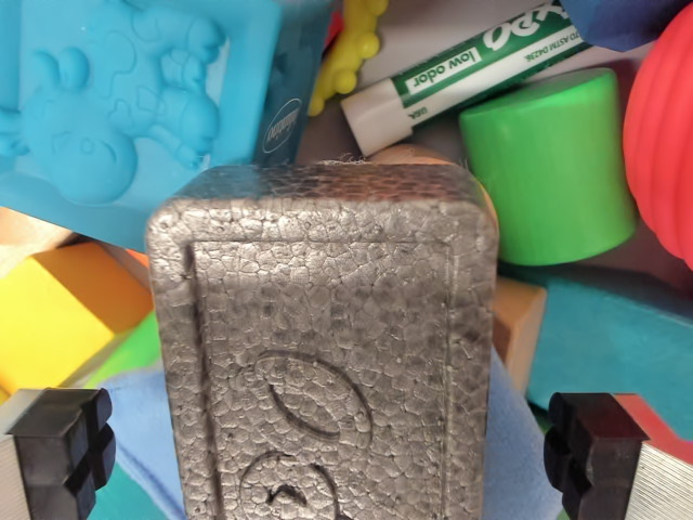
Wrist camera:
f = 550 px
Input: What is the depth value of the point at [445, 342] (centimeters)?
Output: It's roughly 8.3 cm from the lens.
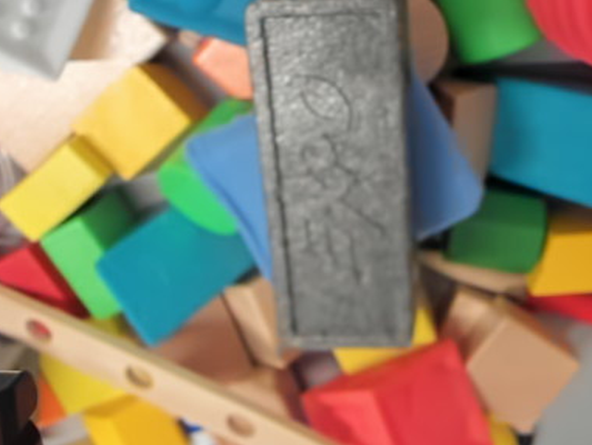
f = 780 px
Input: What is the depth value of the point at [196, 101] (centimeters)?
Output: It's roughly 36.7 cm from the lens.
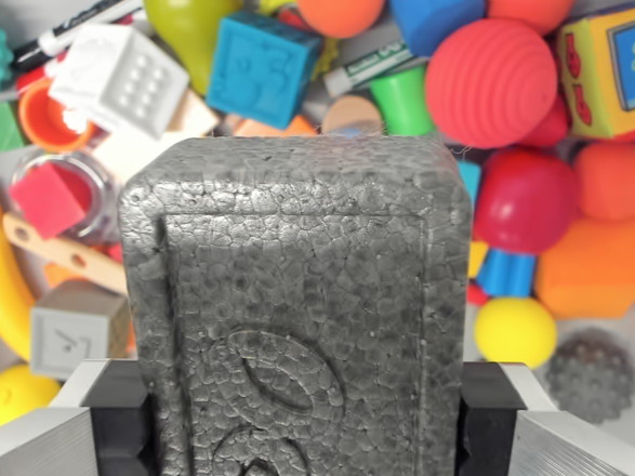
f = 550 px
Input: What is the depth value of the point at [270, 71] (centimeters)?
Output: It's roughly 34.0 cm from the lens.
